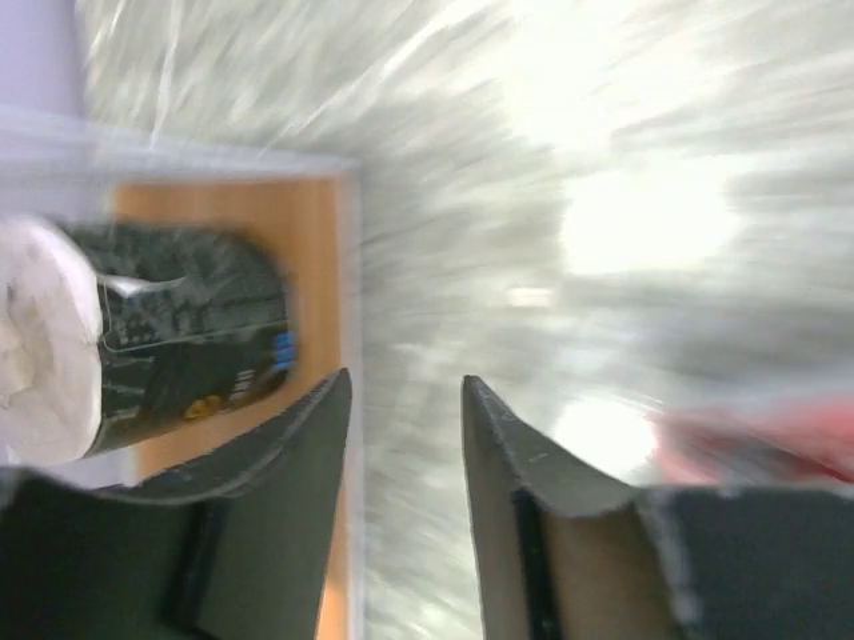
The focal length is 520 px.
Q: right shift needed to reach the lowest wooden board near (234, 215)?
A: No.
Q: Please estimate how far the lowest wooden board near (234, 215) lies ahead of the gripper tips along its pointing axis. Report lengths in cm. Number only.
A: 14.3
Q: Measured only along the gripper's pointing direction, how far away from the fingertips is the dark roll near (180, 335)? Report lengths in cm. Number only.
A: 4.8
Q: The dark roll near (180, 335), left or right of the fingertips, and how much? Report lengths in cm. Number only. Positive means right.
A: -9.4
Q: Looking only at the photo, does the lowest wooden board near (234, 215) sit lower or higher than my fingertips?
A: Higher.
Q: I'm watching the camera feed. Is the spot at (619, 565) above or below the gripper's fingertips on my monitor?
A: Below.
